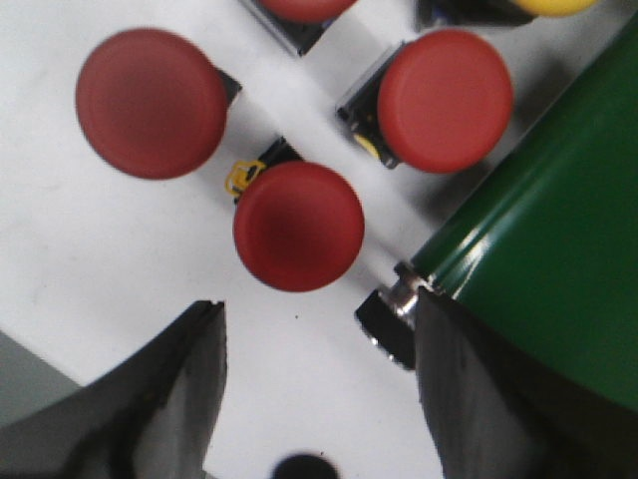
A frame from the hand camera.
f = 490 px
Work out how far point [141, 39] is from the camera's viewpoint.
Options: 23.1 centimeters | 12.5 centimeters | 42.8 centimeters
12.5 centimeters
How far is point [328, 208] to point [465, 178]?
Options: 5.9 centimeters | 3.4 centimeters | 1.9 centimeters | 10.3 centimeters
10.3 centimeters
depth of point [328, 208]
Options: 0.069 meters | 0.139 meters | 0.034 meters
0.139 meters
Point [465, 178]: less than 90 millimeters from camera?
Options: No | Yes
No
